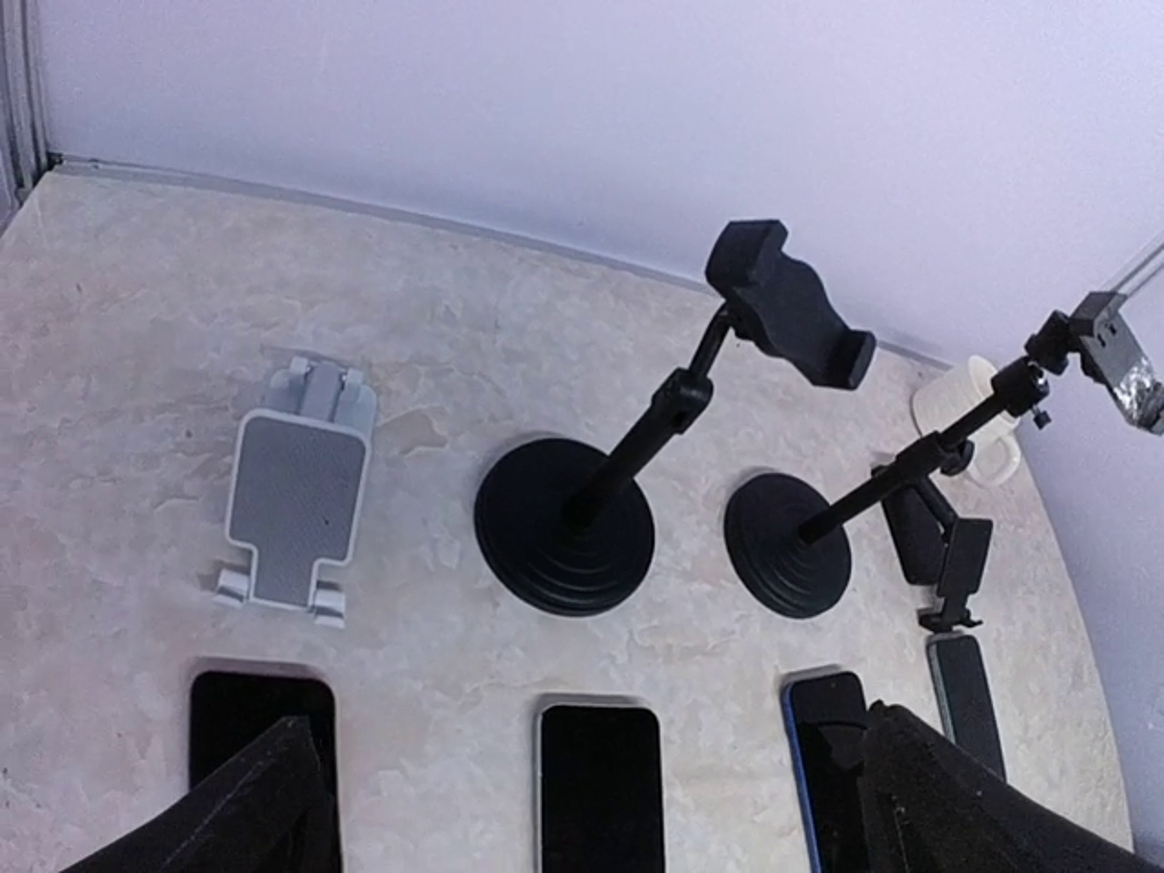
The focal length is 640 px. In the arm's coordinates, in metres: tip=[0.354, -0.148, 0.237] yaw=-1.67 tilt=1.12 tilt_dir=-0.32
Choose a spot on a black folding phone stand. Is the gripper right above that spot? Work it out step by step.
Black folding phone stand: at (564, 522)
Going straight down, the gripper lands at: (393, 800)
Offset right in the picture ~ 0.081 m
Offset up in the picture ~ 0.160 m
Picture right, in the arm's axes = (cos(yaw), sin(yaw)) = (cos(-1.67), sin(-1.67)) = (-0.099, -0.995)
Picture up, in the arm's axes = (-sin(yaw), cos(yaw)) = (0.995, -0.099)
Move = offset right * picture right + offset up * picture up = 0.081 * (-0.099, -0.995) + 0.160 * (0.995, -0.099) = (0.151, -0.096) m
New position = tip + move = (0.354, -0.148) + (0.151, -0.096) = (0.505, -0.244) m
Length of the move = sqrt(0.151**2 + (-0.096)**2) = 0.179 m
Lined up (within 0.02 m)? 0.179 >= 0.02, so no
